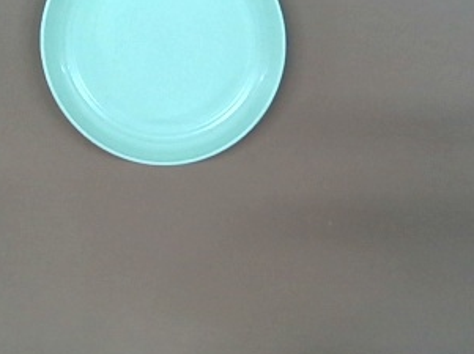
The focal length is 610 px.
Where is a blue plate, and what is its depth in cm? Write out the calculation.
Position in the image: (162, 32)
Opposite edges: (41, 42), (284, 42)
Apparent span = 284 - 41 = 243 px
True span ≈ 19.6 cm
Depth = focal length × true span / apparent span = 610 × 19.6 / 243 = 49.2 cm
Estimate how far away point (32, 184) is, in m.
0.554
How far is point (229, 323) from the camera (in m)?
0.599
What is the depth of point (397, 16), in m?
0.515
